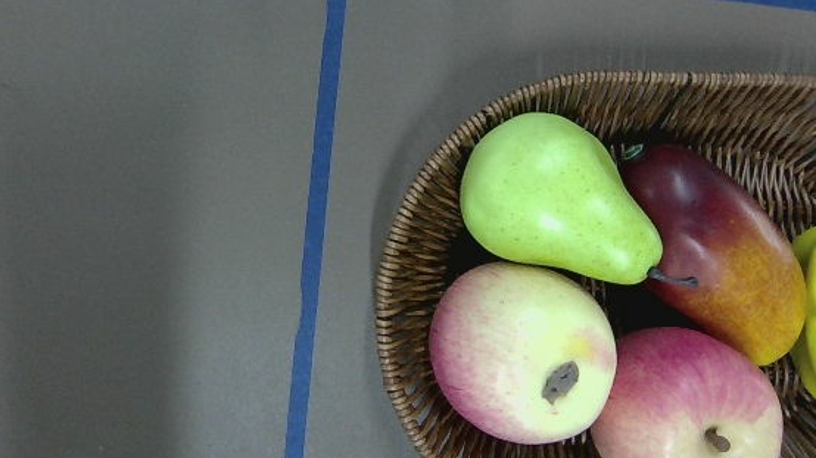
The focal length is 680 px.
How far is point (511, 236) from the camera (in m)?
0.306
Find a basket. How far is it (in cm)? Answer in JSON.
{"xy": [417, 251], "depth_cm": 34.0}
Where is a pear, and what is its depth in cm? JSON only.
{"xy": [554, 196], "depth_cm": 29.9}
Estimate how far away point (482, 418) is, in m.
0.307
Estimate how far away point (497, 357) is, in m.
0.299
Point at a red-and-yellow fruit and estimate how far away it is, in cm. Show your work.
Pixel: (719, 251)
Opposite edges: (668, 304), (752, 200)
Apparent span = √((752 − 668)² + (304 − 200)²) = 134 px
Physical span ≈ 6.2 cm
Depth = focal length × physical span / apparent span = 680 × 6.2 / 134 = 31.5 cm
